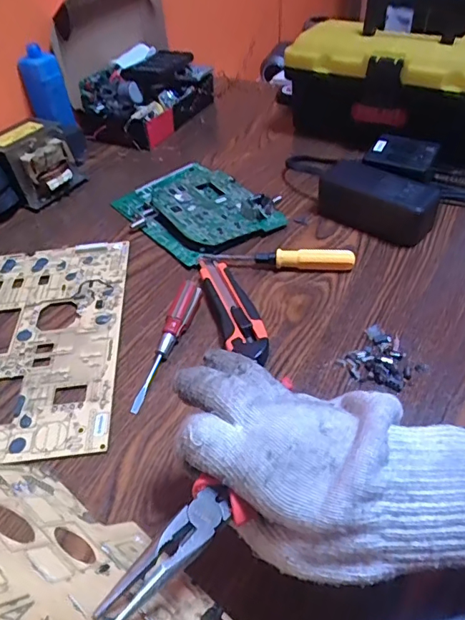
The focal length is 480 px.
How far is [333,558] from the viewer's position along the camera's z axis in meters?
0.207

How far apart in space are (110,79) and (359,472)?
2.450 ft

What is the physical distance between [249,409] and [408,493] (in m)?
0.080

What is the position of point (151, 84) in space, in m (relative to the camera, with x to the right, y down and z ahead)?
(-0.125, -0.346, 0.743)

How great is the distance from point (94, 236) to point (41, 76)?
24.8 centimetres

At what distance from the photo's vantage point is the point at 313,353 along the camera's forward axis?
0.438m

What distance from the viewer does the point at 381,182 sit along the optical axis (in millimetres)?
524

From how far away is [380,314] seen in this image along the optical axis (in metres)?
0.463

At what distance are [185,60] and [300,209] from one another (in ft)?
1.195

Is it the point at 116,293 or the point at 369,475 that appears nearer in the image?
the point at 369,475

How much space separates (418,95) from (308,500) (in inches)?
21.83

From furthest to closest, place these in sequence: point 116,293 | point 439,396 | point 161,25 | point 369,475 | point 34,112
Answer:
point 161,25 → point 34,112 → point 116,293 → point 439,396 → point 369,475

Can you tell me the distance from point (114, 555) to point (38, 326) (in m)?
0.295

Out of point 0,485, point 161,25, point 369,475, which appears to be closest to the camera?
point 369,475

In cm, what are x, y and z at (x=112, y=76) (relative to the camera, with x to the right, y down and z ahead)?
(-18.8, -36.7, 75.8)

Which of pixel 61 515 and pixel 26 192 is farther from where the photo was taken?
pixel 26 192

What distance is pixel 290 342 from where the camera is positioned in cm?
45.0

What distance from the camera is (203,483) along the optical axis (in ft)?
0.763

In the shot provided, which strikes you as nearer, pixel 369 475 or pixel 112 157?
pixel 369 475

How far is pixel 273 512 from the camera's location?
8.36 inches

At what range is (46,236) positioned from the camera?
60.9cm

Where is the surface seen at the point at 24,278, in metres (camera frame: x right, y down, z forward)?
(-0.232, -0.035, 0.538)

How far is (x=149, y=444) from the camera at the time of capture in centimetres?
38.5
